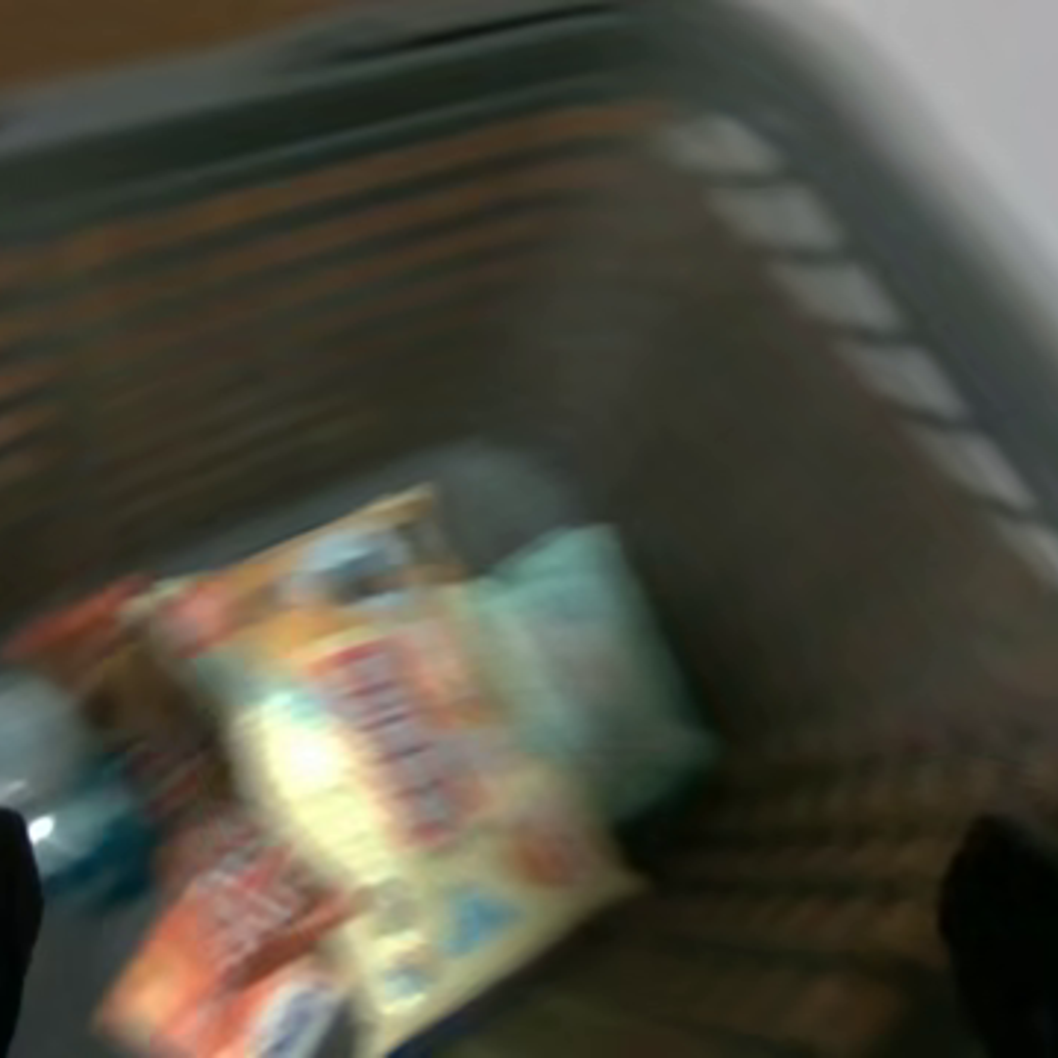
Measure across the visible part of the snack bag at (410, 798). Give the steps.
Real size ≈ 19.3 cm
Edges: (280, 548), (501, 973)
Size in the image = sqrt((501 - 280)^2 + (973 - 548)^2) = 479 px
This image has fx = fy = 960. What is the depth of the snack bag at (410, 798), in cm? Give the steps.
Depth = focal length * real size / size in the image = 960 * 19.3 / 479 = 38.7 cm
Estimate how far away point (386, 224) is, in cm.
30.0
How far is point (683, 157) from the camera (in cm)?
30.9
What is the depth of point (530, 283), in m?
0.366
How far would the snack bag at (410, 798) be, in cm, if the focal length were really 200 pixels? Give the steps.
Depth = focal length * real size / size in the image = 200 * 19.3 / 479 = 8.1 cm
